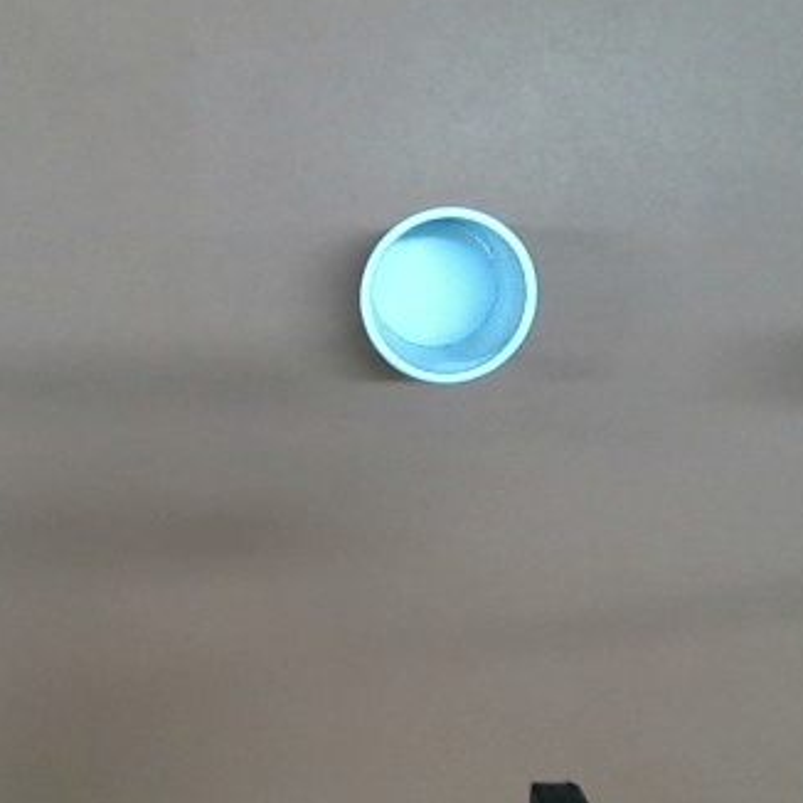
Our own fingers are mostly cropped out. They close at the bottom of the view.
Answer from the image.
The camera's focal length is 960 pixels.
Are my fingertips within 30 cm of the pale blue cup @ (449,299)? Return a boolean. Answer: False
